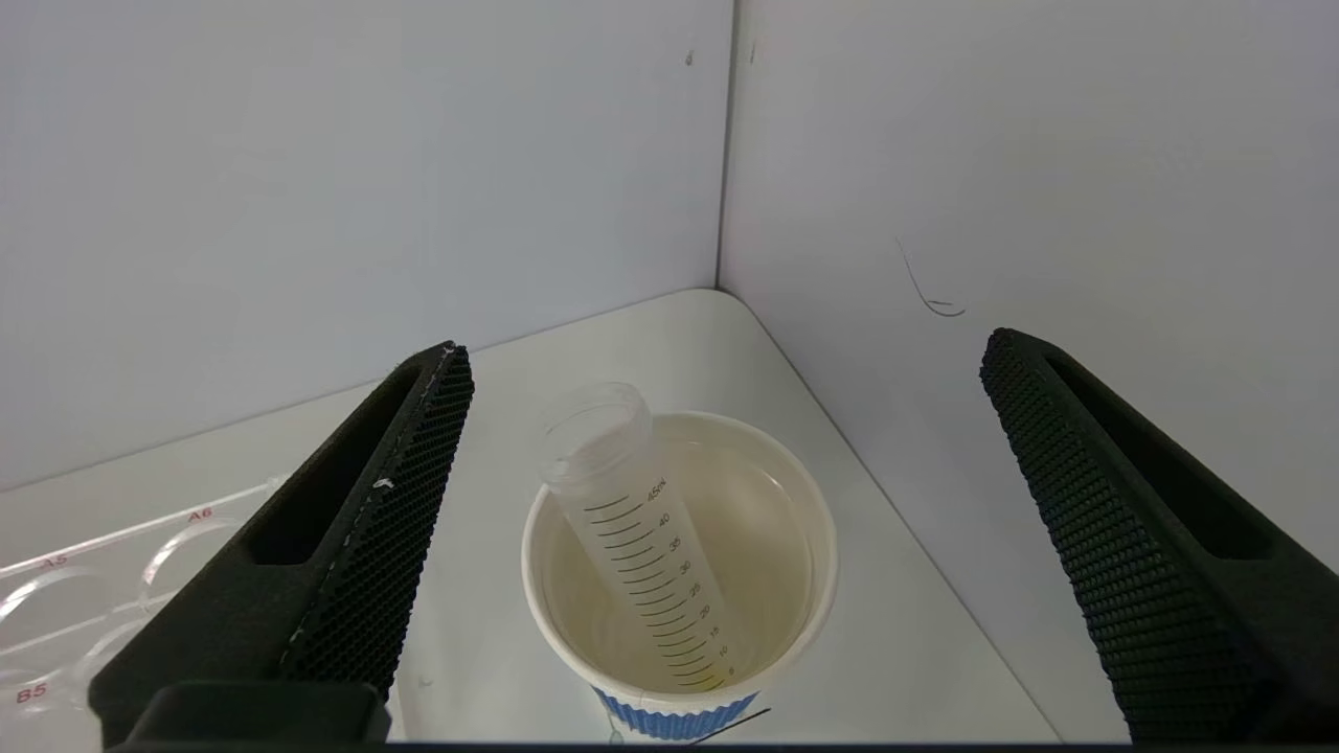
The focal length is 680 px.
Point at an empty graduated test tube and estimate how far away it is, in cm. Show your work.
Pixel: (637, 523)
Opposite edges: (590, 560), (691, 521)
Size in the image = √((691 − 590)² + (560 − 521)²) = 108 px
True size ≈ 2.8 cm
Distance from the camera = focal length × true size / size in the image = 680 × 2.8 / 108 = 17.6 cm
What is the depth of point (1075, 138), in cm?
14.7
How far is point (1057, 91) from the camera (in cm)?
14.7
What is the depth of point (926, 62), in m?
0.179
